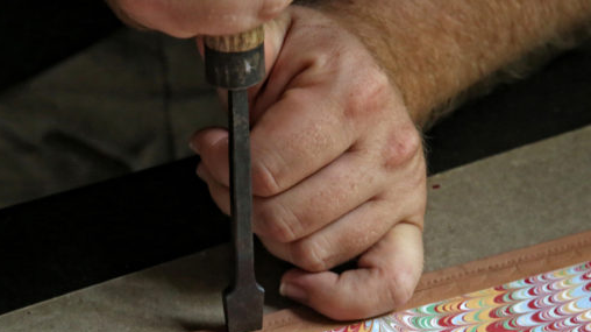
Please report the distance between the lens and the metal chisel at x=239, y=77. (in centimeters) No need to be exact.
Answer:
About 37 centimeters.
